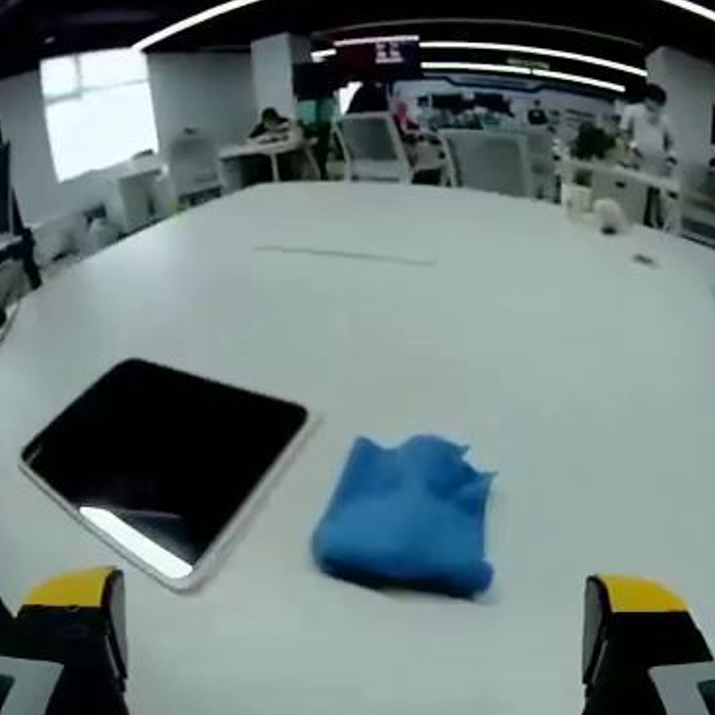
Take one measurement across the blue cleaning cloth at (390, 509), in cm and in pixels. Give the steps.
Physical size ≈ 8.9 cm
Opposite edges: (329, 502), (484, 521)
Size in pixels = sqrt((484 - 329)^2 + (521 - 502)^2) = 156 px
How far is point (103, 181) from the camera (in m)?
3.987
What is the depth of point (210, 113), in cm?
489.4
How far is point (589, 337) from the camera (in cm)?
36.7
